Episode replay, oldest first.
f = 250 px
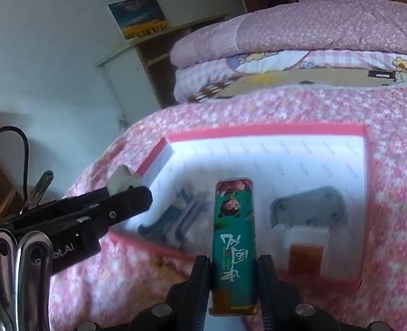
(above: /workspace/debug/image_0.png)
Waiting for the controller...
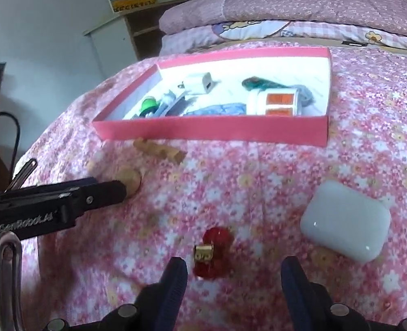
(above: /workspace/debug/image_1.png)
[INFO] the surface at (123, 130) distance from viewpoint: 28.6 centimeters.
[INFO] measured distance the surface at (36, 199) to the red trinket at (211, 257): 11.2 centimeters.
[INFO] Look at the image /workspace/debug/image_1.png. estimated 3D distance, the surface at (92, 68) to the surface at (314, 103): 163.8 centimeters.
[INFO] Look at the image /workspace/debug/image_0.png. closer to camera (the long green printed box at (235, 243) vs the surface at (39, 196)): The long green printed box at (235, 243).
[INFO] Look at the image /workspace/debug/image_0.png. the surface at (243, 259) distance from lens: 11.2 centimeters.
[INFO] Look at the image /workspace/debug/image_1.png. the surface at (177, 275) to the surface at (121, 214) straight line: 13.0 centimeters.
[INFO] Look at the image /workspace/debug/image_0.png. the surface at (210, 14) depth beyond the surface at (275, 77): 170.2 centimeters.
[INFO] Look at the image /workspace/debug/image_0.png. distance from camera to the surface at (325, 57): 59.2 centimeters.
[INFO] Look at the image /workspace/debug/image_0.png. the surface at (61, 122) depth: 130.3 centimeters.
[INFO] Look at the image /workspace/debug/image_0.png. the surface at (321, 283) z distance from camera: 14.0 centimeters.
